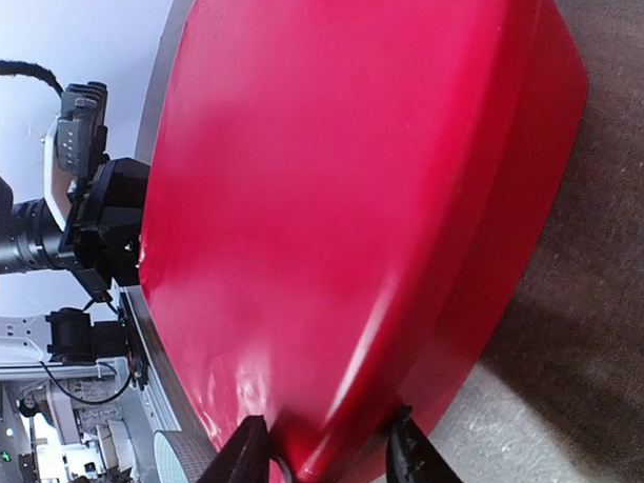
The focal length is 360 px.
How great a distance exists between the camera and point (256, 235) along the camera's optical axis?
9.1 cm

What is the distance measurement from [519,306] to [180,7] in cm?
57.3

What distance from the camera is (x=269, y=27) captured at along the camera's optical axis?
90mm

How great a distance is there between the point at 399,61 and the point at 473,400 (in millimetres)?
109

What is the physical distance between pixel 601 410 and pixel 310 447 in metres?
0.085

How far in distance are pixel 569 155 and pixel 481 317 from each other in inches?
2.21

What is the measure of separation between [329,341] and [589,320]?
0.254ft

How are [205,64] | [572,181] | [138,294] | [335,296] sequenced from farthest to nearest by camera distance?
[138,294] → [205,64] → [572,181] → [335,296]

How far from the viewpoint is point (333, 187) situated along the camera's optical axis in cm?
6.8

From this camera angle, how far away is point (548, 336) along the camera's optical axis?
91 mm

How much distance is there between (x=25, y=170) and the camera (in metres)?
0.482

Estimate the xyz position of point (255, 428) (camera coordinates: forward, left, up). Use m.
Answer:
(0.074, 0.016, -0.043)

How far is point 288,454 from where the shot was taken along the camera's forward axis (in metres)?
0.075

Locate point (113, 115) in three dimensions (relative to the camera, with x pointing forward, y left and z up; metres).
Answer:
(0.540, 0.376, 0.227)

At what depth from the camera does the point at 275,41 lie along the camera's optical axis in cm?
8.7

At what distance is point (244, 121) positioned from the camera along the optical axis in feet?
0.323

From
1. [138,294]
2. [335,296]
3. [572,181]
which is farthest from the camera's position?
[138,294]

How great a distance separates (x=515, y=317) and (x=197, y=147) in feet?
0.418

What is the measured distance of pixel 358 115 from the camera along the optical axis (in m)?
0.063

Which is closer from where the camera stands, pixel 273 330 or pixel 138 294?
pixel 273 330

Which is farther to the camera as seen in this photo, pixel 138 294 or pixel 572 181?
pixel 138 294

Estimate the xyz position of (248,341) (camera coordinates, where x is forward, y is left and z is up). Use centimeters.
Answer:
(9.3, 2.0, -2.7)

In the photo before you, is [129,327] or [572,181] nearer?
[572,181]
